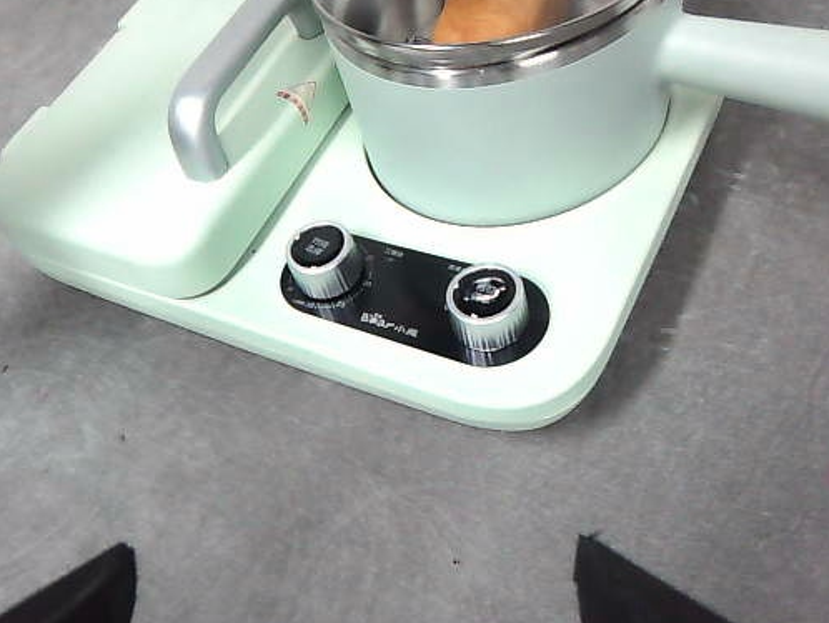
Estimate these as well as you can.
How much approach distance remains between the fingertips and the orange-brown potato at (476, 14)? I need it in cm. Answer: 24.6 centimetres.
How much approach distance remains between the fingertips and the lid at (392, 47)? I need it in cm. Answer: 21.9 centimetres.
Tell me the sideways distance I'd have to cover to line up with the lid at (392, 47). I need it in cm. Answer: Right by 1.4 centimetres.
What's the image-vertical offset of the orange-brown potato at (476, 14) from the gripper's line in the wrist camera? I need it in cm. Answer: Up by 10.3 centimetres.
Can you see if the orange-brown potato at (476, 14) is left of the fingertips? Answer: No.
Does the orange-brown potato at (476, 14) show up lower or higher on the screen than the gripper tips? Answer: Higher.
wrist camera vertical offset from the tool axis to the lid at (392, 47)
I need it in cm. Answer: Up by 8.9 centimetres.
